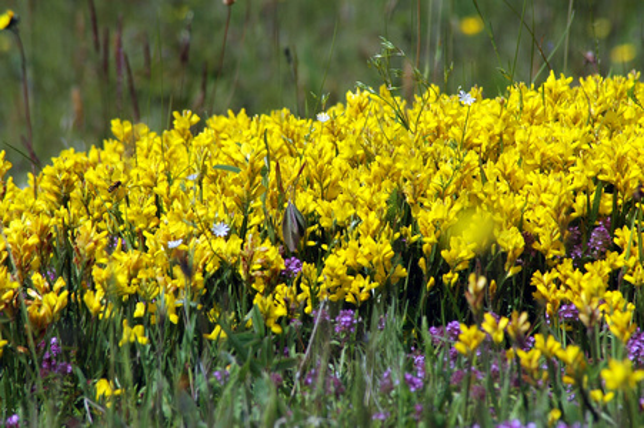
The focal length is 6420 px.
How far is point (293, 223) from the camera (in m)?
4.801
